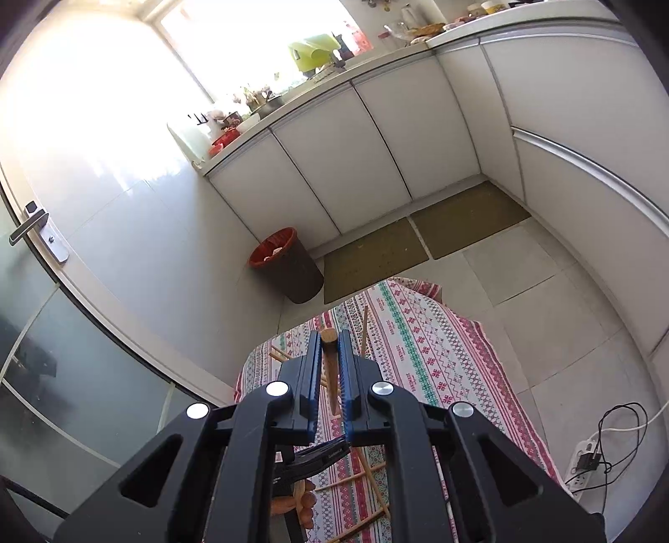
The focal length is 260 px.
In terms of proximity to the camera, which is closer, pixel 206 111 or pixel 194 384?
pixel 194 384

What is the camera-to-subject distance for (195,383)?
55.9 cm

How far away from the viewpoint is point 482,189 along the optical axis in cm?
109.1

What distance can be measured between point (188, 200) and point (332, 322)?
0.81 metres

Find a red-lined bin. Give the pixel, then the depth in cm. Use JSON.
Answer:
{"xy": [289, 263], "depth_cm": 111.2}

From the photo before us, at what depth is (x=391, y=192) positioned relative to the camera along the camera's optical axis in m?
1.17

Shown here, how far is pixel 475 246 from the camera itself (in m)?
0.90

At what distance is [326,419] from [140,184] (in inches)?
37.71

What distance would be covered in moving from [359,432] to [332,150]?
1.15m

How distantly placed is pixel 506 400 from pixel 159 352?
28.46 inches

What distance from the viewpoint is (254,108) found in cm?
135.2

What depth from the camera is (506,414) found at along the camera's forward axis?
29.0 centimetres

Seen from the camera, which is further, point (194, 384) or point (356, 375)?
point (194, 384)

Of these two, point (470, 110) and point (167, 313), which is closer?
point (167, 313)

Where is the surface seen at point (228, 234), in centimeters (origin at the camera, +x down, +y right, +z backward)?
(-19.9, -47.7, -113.8)

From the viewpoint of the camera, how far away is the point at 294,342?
66.7cm

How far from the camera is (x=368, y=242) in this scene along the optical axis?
4.283 feet

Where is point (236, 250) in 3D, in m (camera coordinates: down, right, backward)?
(-0.121, -0.438, -1.141)
